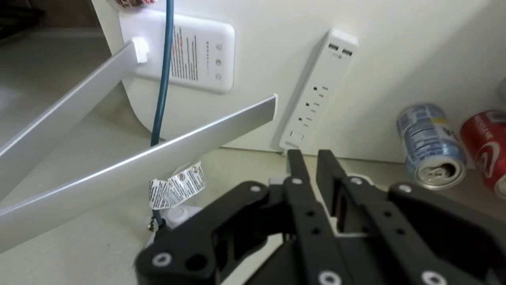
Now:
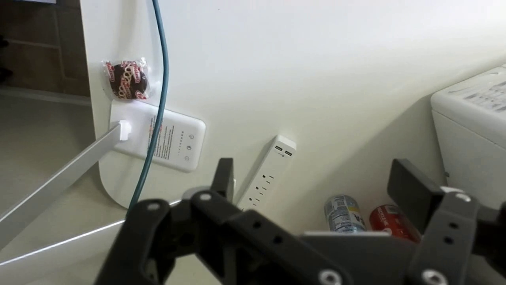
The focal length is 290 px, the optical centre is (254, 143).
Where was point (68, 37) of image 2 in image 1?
out of view
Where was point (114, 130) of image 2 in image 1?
[127, 50]
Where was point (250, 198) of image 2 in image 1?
[299, 118]
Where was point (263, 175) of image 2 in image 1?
[314, 88]
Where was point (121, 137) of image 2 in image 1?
[139, 59]
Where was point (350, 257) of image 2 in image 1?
on the gripper
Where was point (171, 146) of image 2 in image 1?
[198, 63]
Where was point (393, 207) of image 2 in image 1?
[499, 113]
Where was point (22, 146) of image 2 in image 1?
[62, 85]
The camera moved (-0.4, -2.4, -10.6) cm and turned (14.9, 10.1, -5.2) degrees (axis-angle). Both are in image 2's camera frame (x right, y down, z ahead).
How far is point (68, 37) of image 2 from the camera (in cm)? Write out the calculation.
Match in image 1: out of view, so can't triangulate
Estimated depth ≈ 126.3 cm
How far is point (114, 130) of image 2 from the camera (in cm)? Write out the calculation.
Match in image 1: (127, 50)
Lens distortion: small
With the camera's turn undone = (127, 50) rotated by (-14.9, -10.1, 5.2) degrees = (76, 110)
Disparity in x = 76 − 114 = -38 px
Pixels from centre = 76 − 254 = -178 px
Depth = (focal length × move right − pixels from centre × move ahead) / disparity = (290 × (-0.4) − (-178) × (-10.6)) / (-38) = (-116 − 1886.8) / (-38) = -2002.8 / (-38) = 52.7 cm
